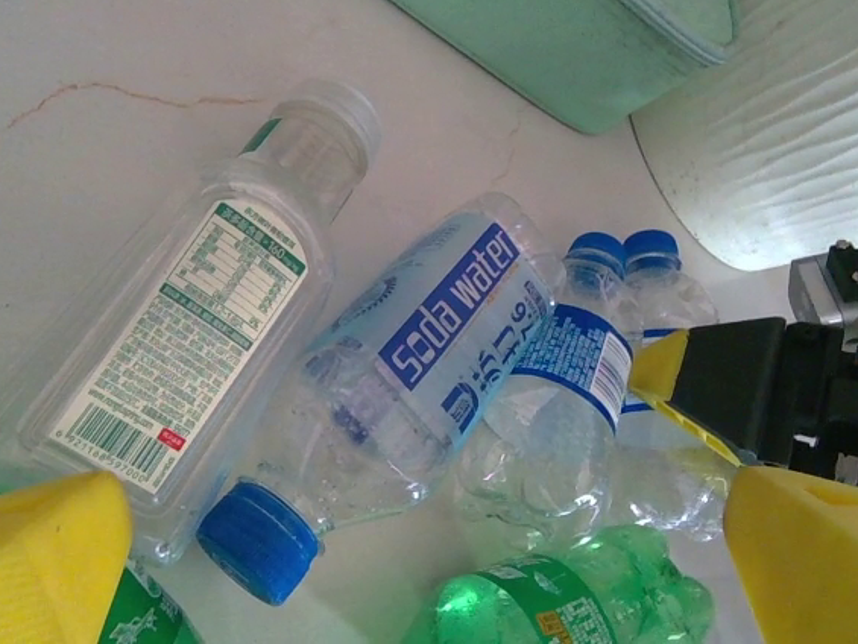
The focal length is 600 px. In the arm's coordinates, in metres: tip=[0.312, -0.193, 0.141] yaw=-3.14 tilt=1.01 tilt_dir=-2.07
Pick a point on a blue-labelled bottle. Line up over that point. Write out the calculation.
Blue-labelled bottle: pixel (369, 419)
Where the gripper would land: (231, 510)
Offset right in the image ~ 0.033 m
Offset up in the image ~ 0.025 m
Image right, in the arm's axes = (cos(yaw), sin(yaw)) = (cos(-3.14), sin(-3.14)) = (-1.000, -0.002)
Image up, in the arm's axes = (-sin(yaw), cos(yaw)) = (0.002, -1.000)
Move = offset right * image right + offset up * image up = 0.033 * (-1.000, -0.002) + 0.025 * (0.002, -1.000) = (-0.033, -0.025) m
Goal = tip + move = (0.312, -0.193) + (-0.033, -0.025) = (0.279, -0.218) m
Length of the move = sqrt((-0.033)**2 + (-0.025)**2) = 0.041 m
Lined up before the move (within 0.02 m)? 0.041 >= 0.02, so no
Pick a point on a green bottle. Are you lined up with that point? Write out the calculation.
Green bottle: pixel (615, 590)
Where the gripper would land: (231, 510)
Offset right in the image ~ 0.137 m
Offset up in the image ~ -0.026 m
Image right, in the arm's axes = (cos(yaw), sin(yaw)) = (cos(-3.14), sin(-3.14)) = (-1.000, -0.002)
Image up, in the arm's axes = (-sin(yaw), cos(yaw)) = (0.002, -1.000)
Move = offset right * image right + offset up * image up = 0.137 * (-1.000, -0.002) + (-0.026) * (0.002, -1.000) = (-0.137, 0.026) m
Goal = tip + move = (0.312, -0.193) + (-0.137, 0.026) = (0.175, -0.167) m
Length of the move = sqrt((-0.137)**2 + 0.026**2) = 0.139 m
Lined up (within 0.02 m)? 0.139 >= 0.02, so no
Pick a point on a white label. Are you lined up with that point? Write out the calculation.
White label: pixel (132, 419)
Where the gripper would land: (231, 510)
Offset right in the image ~ -0.032 m
Offset up in the image ~ 0.018 m
Image right, in the arm's axes = (cos(yaw), sin(yaw)) = (cos(-3.14), sin(-3.14)) = (-1.000, -0.002)
Image up, in the arm's axes = (-sin(yaw), cos(yaw)) = (0.002, -1.000)
Move = offset right * image right + offset up * image up = -0.032 * (-1.000, -0.002) + 0.018 * (0.002, -1.000) = (0.032, -0.018) m
Goal = tip + move = (0.312, -0.193) + (0.032, -0.018) = (0.344, -0.211) m
Length of the move = sqrt(0.032**2 + (-0.018)**2) = 0.037 m
Lined up (within 0.02 m)? 0.037 >= 0.02, so no
